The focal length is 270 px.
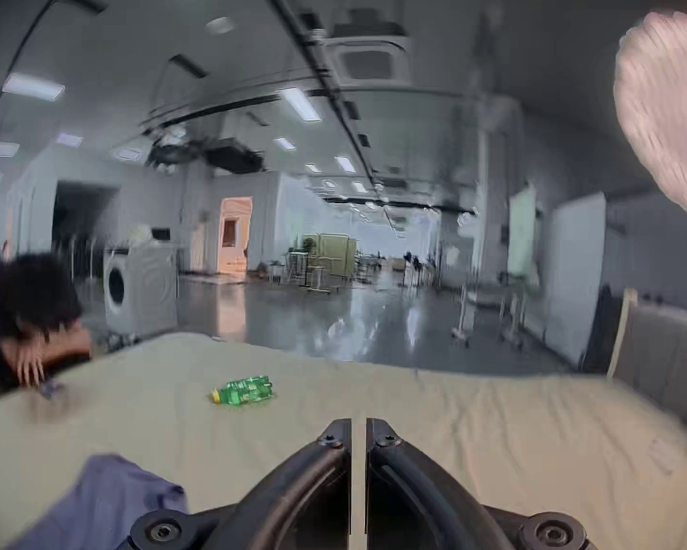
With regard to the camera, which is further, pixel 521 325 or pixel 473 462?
pixel 521 325

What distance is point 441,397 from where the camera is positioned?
70.6 centimetres

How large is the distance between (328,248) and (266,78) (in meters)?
4.20

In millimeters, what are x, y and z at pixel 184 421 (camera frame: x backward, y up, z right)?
(-477, -309, -354)

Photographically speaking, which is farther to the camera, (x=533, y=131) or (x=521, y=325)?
(x=533, y=131)

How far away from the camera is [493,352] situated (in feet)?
8.54

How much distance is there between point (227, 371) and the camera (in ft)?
2.51

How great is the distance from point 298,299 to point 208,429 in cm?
443.8

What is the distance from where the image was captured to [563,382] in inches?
30.15

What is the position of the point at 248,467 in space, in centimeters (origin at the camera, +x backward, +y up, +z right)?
(-38.2, -33.2, -17.3)

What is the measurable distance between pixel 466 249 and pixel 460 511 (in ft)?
23.98

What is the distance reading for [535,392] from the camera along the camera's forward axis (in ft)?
2.35

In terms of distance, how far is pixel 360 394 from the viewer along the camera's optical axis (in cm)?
70.8

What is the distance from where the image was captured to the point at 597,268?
190.8cm

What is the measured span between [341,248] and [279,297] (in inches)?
98.63

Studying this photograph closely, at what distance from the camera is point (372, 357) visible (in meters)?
2.37

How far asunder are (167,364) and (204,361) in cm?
13.0

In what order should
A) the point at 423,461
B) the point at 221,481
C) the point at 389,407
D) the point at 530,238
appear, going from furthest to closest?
the point at 530,238 > the point at 389,407 > the point at 221,481 > the point at 423,461

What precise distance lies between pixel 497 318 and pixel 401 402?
4.62 meters

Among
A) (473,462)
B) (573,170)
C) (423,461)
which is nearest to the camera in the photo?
(423,461)

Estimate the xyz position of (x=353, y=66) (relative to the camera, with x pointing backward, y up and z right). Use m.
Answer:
(-2.834, 2.642, 0.088)

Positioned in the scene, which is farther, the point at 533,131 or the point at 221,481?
the point at 533,131

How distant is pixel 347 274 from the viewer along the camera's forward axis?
6.93m
